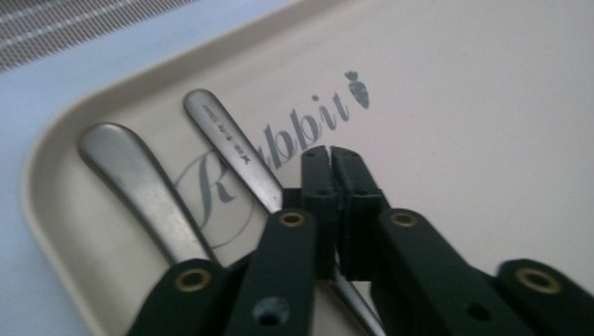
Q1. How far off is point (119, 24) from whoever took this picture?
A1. Close to 134 millimeters.

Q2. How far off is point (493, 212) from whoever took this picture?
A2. Close to 126 millimeters.

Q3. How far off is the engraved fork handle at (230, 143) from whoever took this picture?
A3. Close to 115 millimeters.

